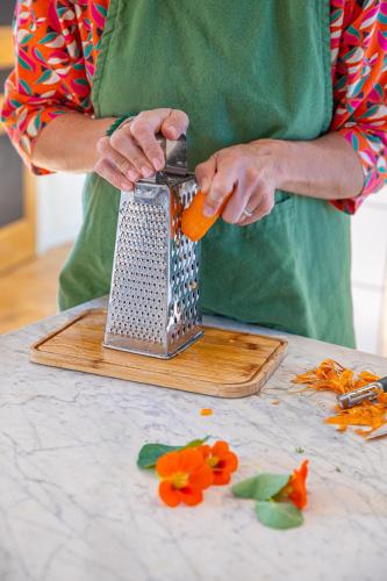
the box grater at (155, 264) camera range:
4.6 ft
shallower of point (171, 461) and point (124, 280):
Point (171, 461)
point-to-point distance point (150, 65)–the orange carrot piece at (198, 217):
0.7 ft
distance the box grater at (155, 264) to the wooden cutting board at (179, 372):
0.4 ft
the orange carrot piece at (198, 217) observed depth:
4.5 ft
range point (124, 280) to point (171, 461):
1.1 ft
the wooden cutting board at (179, 372) range from camera:
4.5 ft
